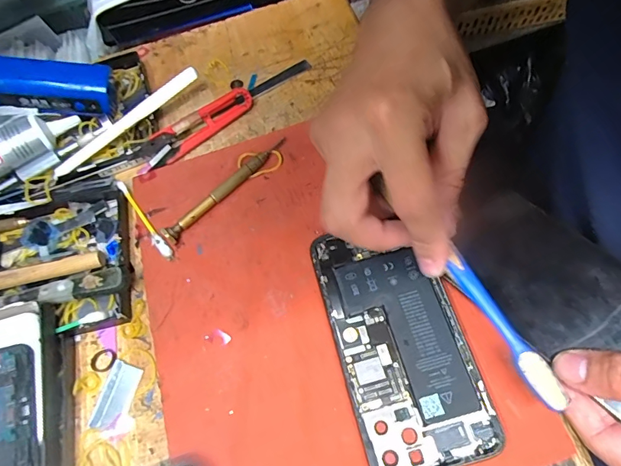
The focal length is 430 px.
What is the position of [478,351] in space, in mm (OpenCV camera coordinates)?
(96, 67, 243)

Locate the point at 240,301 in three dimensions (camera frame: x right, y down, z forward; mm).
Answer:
(-44, 44, 270)

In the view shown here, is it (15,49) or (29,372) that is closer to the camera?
(29,372)

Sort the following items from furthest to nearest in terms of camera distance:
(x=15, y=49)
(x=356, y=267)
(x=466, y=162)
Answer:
(x=15, y=49) > (x=356, y=267) > (x=466, y=162)

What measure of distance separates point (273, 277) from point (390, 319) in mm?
77

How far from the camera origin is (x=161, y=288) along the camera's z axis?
0.912 feet

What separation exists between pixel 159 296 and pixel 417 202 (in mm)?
174

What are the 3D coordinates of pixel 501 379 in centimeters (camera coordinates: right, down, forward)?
(10.5, 8.1, 23.4)

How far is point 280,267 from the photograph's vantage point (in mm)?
276

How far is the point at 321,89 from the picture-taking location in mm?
341

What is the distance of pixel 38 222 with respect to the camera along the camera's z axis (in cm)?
29.9

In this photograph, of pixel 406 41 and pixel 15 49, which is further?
pixel 15 49

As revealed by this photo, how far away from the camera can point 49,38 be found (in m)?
0.521

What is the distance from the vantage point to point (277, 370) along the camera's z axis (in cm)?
25.0

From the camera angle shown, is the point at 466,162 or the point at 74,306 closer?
the point at 466,162

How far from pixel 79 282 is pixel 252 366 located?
121 millimetres

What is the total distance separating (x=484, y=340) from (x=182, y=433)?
0.178m

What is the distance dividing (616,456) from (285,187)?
0.235m

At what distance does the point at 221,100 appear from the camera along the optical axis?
32.5 centimetres

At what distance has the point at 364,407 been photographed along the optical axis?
23.0 centimetres

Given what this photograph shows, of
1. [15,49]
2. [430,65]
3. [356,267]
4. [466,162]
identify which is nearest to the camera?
[430,65]

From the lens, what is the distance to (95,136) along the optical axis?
323 millimetres

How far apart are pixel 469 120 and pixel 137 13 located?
1.051ft
